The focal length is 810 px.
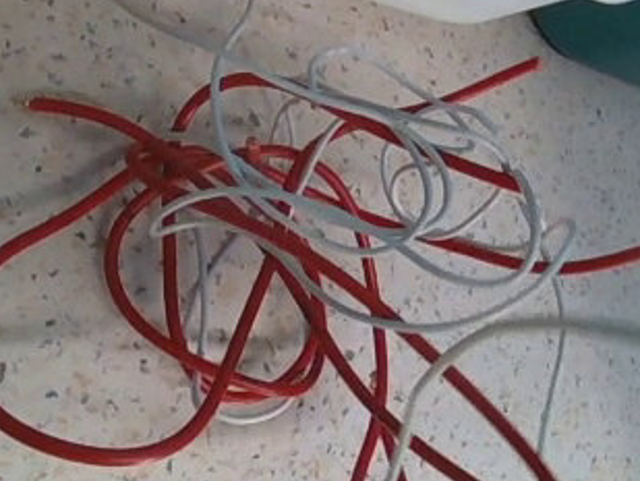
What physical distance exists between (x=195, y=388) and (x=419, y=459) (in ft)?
0.287

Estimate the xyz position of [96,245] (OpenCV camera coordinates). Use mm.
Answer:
(-53, 1, 189)

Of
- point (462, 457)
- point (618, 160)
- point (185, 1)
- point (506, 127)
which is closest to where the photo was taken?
point (185, 1)

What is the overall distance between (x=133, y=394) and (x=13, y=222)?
50 millimetres

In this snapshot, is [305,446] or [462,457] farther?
[462,457]

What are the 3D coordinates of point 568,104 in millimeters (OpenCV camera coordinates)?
(102, -56, 338)

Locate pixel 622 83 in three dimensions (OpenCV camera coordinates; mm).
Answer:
(136, -71, 370)

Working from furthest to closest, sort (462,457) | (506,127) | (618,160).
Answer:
(618,160), (506,127), (462,457)

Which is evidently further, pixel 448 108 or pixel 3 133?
pixel 448 108

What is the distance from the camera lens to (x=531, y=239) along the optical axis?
29.9 cm

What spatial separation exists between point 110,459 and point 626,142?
11.00 inches

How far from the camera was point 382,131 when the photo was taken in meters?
0.250

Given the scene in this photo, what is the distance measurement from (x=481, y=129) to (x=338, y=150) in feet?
0.239

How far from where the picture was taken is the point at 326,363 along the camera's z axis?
9.21 inches

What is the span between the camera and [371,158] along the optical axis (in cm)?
25.6

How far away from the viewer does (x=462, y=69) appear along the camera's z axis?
29.2 centimetres

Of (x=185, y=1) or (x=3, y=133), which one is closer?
(x=3, y=133)

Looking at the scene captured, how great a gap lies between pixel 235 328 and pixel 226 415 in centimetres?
2.2

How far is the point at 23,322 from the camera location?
6.89 inches

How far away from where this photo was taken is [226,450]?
20.8cm

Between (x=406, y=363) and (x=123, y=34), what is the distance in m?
0.132

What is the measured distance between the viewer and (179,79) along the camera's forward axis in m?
0.209

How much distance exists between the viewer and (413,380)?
0.257m
